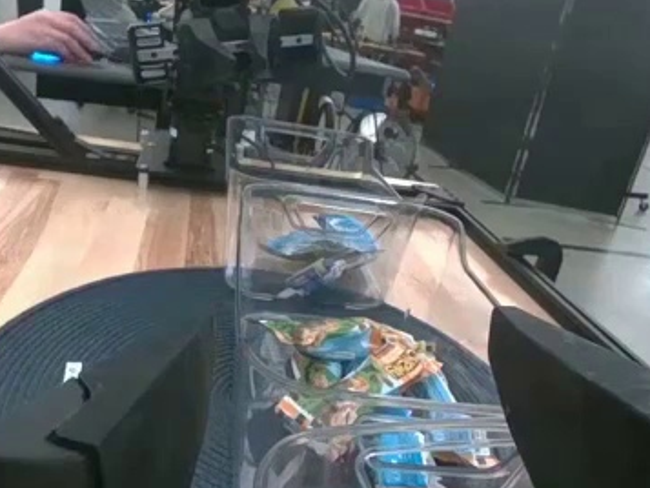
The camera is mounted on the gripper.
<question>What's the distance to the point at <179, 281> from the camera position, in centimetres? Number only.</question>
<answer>49.9</answer>
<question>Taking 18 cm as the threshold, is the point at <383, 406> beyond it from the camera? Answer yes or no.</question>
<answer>Yes.</answer>
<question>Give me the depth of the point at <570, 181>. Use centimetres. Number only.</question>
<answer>440.1</answer>
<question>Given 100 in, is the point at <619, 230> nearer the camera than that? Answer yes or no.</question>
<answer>No.</answer>
